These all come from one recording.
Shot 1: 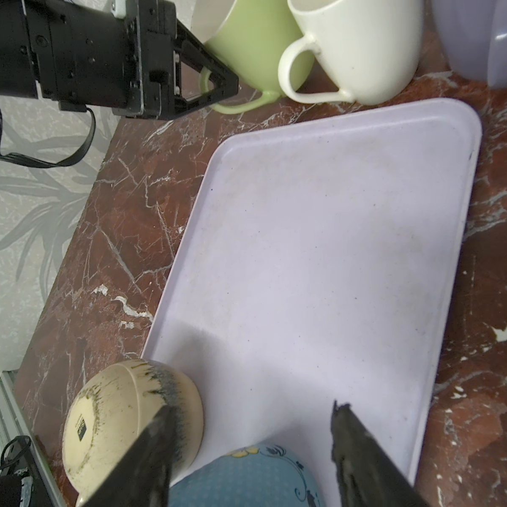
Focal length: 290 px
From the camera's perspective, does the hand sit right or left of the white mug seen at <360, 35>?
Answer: Left
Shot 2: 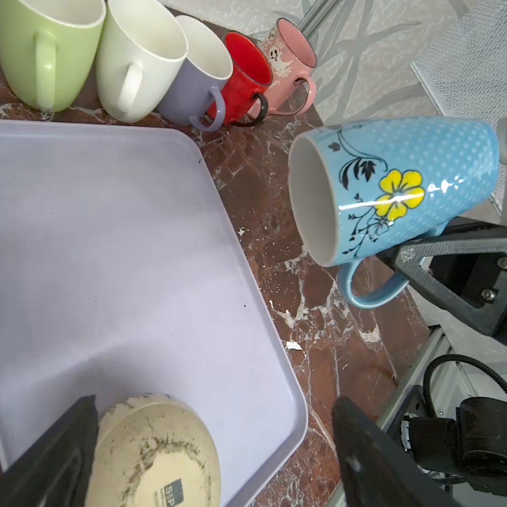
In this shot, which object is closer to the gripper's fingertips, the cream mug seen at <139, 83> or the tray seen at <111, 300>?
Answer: The tray
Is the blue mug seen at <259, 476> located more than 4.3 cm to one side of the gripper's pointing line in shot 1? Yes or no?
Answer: Yes
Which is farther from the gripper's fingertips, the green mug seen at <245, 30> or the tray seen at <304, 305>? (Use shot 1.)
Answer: The green mug
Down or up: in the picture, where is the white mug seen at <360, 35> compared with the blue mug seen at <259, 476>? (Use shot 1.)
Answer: Up
